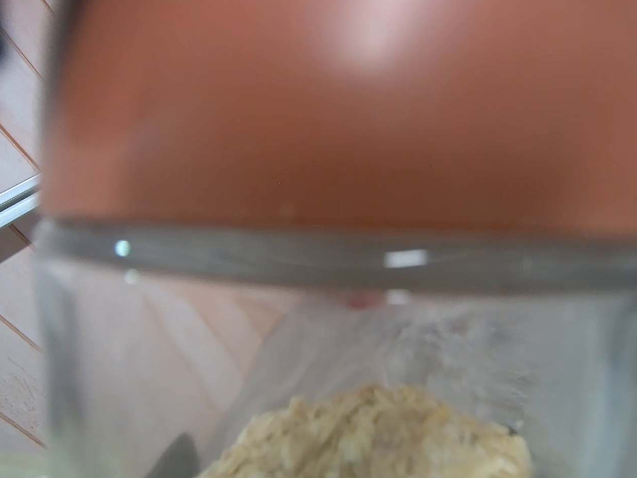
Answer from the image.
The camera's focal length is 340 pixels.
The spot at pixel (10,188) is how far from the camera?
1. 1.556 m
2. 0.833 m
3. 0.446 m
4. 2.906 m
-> 3
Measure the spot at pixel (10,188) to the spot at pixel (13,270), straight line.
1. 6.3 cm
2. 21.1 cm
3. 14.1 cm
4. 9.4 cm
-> 4
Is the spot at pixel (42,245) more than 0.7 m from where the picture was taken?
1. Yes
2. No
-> 2
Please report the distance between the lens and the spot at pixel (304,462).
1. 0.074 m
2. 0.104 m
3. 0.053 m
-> 1
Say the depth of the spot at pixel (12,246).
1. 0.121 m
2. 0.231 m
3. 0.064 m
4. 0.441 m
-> 4
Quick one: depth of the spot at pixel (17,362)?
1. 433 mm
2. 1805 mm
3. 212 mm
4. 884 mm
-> 1
